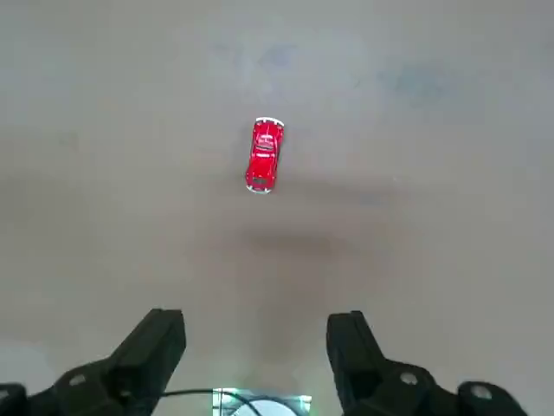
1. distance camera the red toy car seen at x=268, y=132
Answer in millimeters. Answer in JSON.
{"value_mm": 486}
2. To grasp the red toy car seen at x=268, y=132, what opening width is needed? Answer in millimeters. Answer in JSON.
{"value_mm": 41}
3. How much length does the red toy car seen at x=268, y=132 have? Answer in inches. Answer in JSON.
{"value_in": 4.5}
